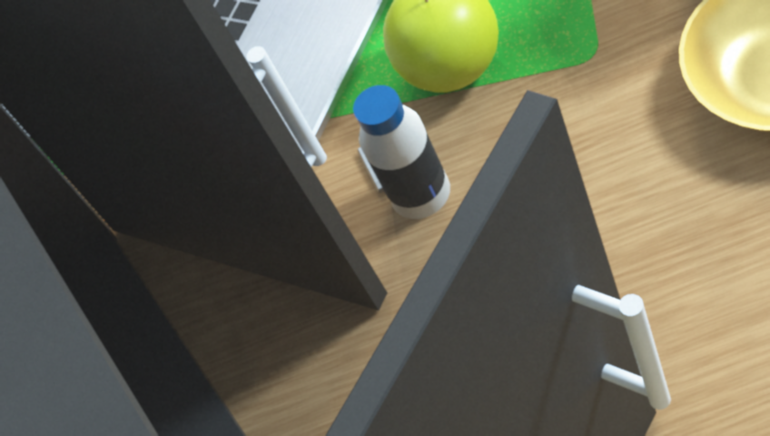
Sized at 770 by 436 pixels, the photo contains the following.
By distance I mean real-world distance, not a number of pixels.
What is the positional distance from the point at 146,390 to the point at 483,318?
415 mm

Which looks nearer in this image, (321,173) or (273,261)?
(273,261)

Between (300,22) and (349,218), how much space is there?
0.18 meters

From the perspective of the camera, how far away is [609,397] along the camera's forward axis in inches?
29.81

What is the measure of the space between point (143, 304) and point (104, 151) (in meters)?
0.13

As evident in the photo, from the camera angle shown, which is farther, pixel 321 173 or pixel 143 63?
pixel 321 173

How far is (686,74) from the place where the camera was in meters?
0.92

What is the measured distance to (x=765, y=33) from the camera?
0.96 metres

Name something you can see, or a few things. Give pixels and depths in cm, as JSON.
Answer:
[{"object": "bottle", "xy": [400, 153], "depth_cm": 90.3}]

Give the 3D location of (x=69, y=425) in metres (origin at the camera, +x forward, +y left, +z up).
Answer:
(0.561, 0.125, -0.082)

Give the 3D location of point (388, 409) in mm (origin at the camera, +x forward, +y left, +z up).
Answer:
(533, -1, -72)

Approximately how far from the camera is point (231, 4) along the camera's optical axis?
110.1 cm

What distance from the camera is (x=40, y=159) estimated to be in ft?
3.08

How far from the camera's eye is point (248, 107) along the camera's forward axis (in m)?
0.74

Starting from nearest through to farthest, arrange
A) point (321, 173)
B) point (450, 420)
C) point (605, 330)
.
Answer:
point (450, 420) → point (605, 330) → point (321, 173)

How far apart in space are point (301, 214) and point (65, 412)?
300 mm

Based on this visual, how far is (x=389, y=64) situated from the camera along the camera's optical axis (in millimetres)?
1042

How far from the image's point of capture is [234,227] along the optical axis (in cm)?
91.3
